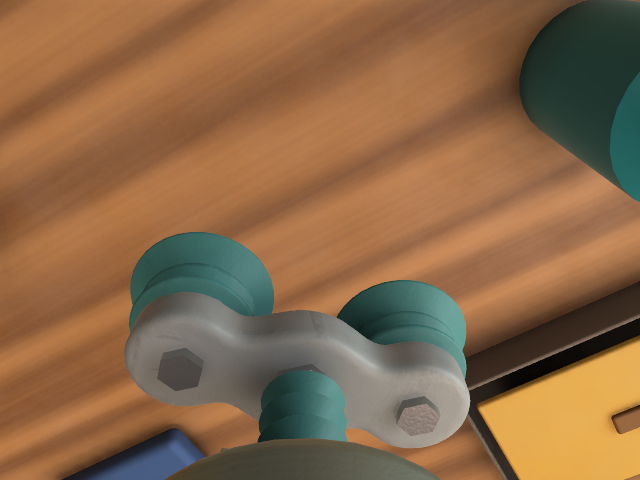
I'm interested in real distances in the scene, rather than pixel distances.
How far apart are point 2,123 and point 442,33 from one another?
225 mm

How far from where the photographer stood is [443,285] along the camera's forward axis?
0.335 m

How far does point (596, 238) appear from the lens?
323mm

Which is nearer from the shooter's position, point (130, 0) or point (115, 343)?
point (130, 0)

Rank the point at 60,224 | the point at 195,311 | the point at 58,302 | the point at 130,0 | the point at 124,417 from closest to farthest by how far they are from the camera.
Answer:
the point at 195,311
the point at 130,0
the point at 60,224
the point at 58,302
the point at 124,417

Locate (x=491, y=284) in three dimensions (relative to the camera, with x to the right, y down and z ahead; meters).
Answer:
(0.103, 0.027, 0.336)

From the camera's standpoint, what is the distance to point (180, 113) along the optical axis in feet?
0.931

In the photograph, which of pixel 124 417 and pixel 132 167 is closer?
pixel 132 167

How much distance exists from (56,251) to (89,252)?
0.018 m

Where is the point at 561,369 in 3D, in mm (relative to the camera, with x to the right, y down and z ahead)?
(142, 76, 327)

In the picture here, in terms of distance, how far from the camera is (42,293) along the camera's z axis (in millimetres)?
330

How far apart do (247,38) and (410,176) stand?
11.0 cm

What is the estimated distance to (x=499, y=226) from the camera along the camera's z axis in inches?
12.52

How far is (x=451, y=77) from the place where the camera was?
27.9cm

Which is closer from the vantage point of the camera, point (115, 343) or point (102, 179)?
point (102, 179)

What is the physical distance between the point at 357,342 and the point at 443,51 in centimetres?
20.5

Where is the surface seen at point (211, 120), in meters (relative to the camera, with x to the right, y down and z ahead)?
(-0.056, -0.061, 0.286)

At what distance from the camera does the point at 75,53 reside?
0.883ft

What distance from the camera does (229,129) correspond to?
11.35 inches

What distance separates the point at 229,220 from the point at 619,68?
200mm

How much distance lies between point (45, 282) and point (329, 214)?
6.75 inches

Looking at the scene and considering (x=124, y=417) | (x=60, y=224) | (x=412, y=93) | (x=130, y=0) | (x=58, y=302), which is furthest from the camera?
(x=124, y=417)

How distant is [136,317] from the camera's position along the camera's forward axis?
114 millimetres
